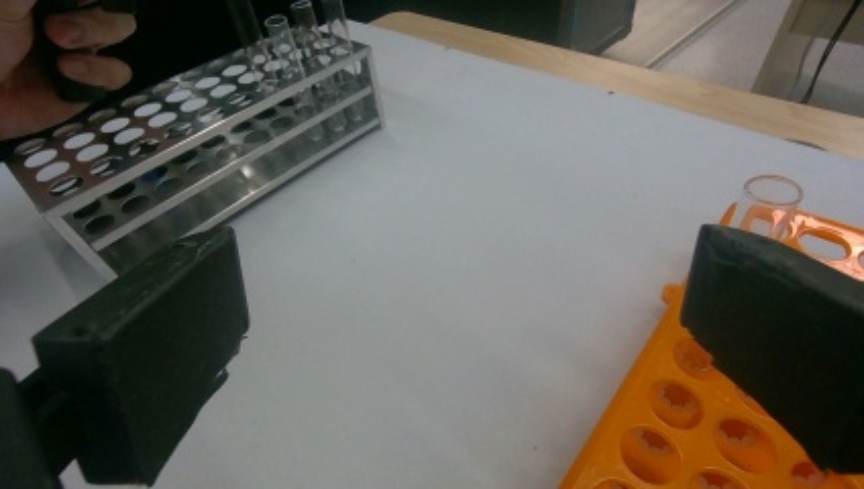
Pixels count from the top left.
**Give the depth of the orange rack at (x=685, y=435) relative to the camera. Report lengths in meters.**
0.150

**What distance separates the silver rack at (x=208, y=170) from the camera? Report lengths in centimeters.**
30.5

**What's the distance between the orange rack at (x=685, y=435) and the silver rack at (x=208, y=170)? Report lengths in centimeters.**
30.9

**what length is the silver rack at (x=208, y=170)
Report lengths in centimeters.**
24.0

